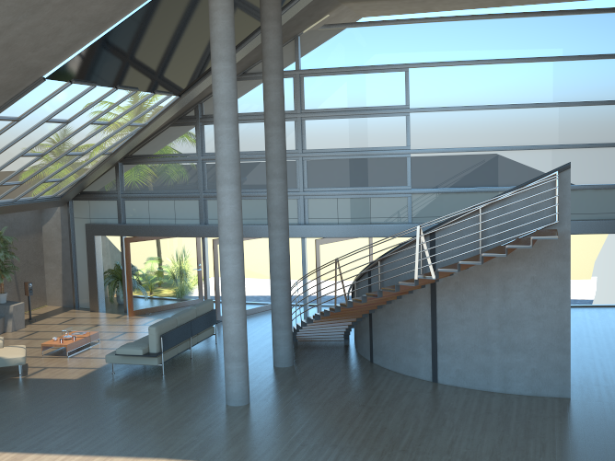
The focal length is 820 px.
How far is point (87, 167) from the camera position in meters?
19.5

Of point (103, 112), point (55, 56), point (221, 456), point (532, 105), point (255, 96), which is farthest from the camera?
point (255, 96)

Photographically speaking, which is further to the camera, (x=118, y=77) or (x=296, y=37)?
(x=296, y=37)

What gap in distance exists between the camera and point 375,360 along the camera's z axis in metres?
15.0

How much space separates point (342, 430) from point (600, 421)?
365cm

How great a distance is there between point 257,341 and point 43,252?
26.2 ft

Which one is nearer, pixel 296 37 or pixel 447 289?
pixel 447 289

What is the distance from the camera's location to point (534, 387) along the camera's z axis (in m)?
12.7

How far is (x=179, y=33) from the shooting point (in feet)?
47.0

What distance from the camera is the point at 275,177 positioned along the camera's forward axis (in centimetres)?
1464

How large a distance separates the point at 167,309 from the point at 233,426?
375 inches

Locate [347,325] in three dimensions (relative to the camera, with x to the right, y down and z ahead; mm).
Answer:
(759, 1797, 15455)

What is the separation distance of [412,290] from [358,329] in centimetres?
236

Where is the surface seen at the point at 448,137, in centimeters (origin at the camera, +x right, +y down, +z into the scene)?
(309, -203, 1784)

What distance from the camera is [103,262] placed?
22995 millimetres

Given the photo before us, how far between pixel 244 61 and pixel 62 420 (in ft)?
29.8

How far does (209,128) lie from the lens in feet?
63.4

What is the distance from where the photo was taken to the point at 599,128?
1742 centimetres

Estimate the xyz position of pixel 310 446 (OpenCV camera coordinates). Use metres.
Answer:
(0.04, 2.89, 10.89)

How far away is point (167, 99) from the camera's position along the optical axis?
17645 mm

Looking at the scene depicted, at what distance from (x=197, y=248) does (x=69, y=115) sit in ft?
22.6

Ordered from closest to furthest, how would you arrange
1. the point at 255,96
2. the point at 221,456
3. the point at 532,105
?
the point at 221,456 → the point at 532,105 → the point at 255,96

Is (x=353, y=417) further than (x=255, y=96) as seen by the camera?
No
